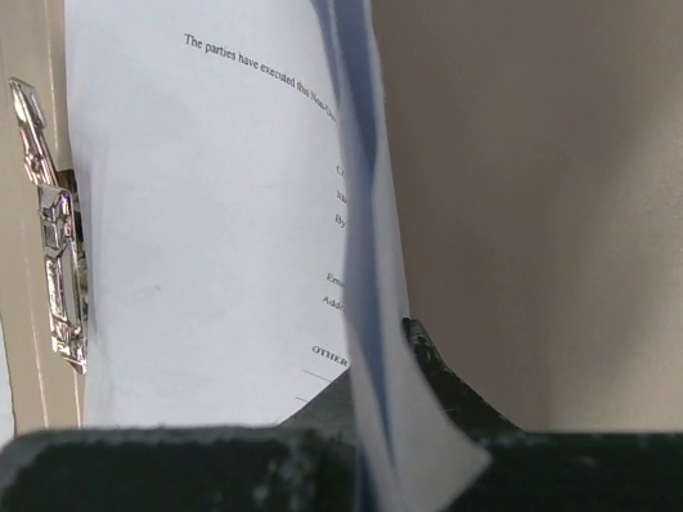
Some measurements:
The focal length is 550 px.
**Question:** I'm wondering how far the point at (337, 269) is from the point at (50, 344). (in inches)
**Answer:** 6.0

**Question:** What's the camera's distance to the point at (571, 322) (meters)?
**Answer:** 0.149

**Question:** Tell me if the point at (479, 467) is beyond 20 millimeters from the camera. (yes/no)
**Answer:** Yes.

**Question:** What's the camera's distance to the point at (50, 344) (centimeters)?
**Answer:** 25.6

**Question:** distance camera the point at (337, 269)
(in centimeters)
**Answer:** 17.5

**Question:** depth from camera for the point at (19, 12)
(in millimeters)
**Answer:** 188

